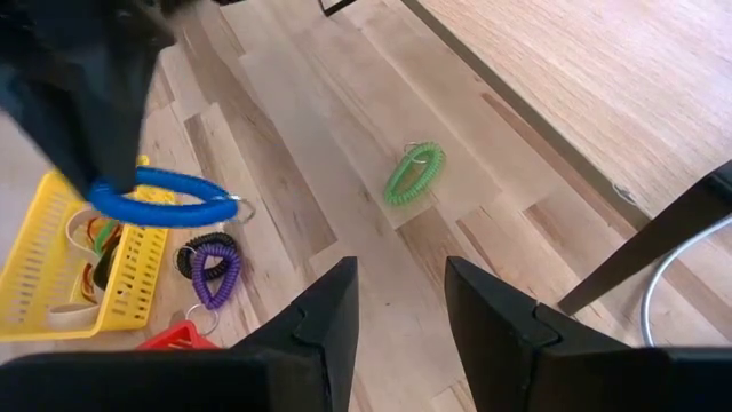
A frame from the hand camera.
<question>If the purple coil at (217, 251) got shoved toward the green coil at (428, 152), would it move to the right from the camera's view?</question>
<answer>yes</answer>
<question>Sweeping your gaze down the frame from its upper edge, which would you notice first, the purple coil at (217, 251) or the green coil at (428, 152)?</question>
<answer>the green coil</answer>
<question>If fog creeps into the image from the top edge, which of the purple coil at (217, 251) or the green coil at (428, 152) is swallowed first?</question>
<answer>the green coil</answer>
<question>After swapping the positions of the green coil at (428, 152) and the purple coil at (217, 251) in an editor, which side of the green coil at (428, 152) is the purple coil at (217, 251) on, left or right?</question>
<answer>right</answer>
